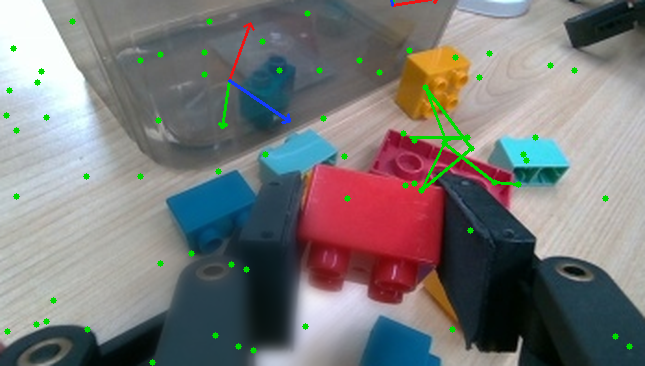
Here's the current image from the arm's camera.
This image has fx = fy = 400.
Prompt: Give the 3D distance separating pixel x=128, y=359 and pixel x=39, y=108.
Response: ~194mm

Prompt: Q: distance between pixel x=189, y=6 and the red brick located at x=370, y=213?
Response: ~87mm

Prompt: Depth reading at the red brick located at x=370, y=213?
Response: ~90mm

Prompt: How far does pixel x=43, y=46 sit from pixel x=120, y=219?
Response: ~145mm

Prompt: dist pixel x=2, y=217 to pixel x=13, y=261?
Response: ~24mm

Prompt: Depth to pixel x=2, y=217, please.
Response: ~165mm

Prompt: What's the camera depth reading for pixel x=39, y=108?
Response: ~207mm

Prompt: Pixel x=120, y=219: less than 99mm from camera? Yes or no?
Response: no

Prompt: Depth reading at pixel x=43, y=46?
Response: ~241mm

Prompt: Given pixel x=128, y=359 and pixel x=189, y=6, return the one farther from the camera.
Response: pixel x=189, y=6

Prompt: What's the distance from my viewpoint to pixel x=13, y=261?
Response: ~153mm

